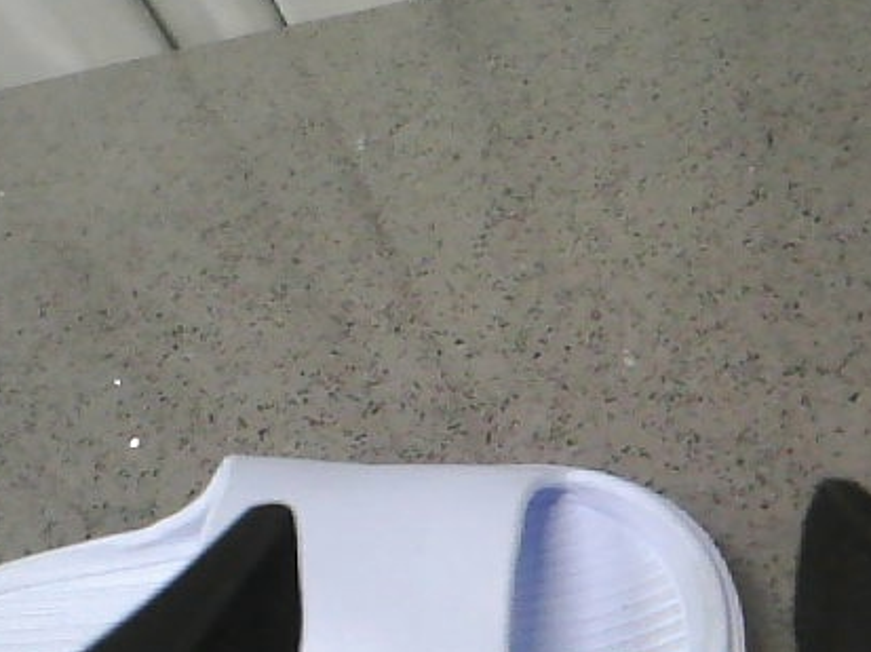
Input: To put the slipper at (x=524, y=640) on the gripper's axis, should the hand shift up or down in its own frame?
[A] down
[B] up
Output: A
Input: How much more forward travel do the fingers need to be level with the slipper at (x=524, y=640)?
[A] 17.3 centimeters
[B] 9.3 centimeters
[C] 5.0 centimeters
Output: B
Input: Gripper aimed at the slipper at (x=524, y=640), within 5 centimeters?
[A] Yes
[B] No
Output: B
